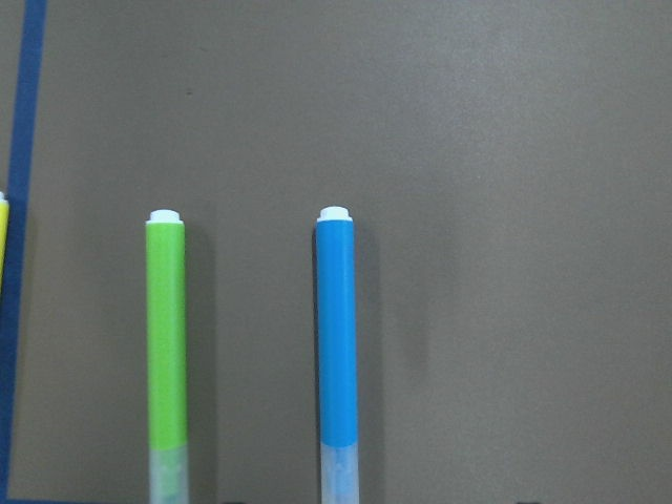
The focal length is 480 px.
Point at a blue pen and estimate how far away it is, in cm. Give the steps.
Location: (334, 233)
Edge pixels: (319, 355), (355, 355)
Span in pixels = 355 − 319 = 36 px
Physical span ≈ 1.5 cm
Distance = focal length × physical span ÷ span in pixels = 480 × 1.5 ÷ 36 = 20.0 cm
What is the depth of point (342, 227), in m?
0.20
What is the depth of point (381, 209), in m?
0.21
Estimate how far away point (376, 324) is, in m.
0.21
